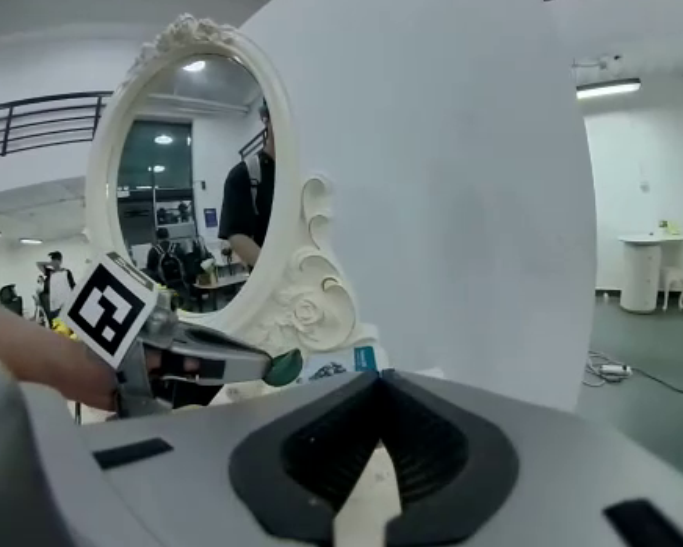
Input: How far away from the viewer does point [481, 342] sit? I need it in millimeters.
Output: It's about 496 mm away.
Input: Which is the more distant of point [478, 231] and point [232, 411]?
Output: Farther: point [478, 231]
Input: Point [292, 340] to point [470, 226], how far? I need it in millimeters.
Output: It comes to 444 mm.
